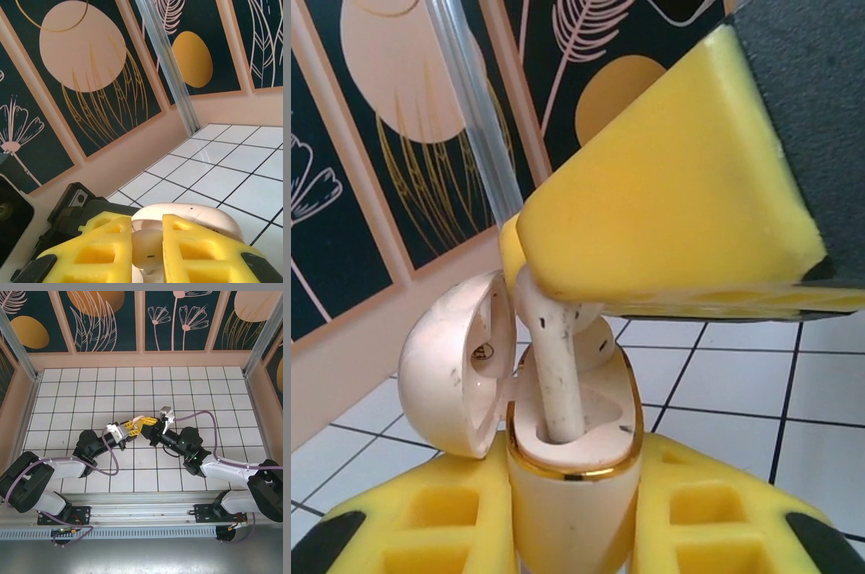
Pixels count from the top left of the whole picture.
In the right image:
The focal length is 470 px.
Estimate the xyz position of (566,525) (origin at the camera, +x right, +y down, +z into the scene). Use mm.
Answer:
(-2, 35, 68)

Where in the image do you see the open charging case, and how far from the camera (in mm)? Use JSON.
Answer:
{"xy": [579, 474], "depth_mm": 65}

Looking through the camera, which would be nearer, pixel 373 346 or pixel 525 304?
pixel 525 304

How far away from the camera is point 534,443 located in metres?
0.069

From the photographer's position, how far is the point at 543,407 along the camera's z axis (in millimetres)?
77

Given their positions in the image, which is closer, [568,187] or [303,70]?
[568,187]

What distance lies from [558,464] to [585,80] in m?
0.726

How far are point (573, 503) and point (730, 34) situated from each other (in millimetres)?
65

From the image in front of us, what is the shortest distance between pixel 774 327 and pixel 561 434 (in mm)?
488

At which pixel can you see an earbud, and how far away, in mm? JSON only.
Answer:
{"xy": [559, 371], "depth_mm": 70}

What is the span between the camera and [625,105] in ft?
2.301

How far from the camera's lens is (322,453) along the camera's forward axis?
1.666ft

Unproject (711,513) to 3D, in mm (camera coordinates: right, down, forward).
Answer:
(20, 34, 70)

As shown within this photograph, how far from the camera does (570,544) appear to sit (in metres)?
0.069

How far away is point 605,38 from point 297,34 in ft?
1.305

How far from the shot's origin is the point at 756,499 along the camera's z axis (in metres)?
0.066

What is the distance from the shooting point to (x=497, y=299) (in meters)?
0.093

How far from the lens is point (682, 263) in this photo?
6.2cm

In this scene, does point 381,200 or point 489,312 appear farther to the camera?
point 381,200
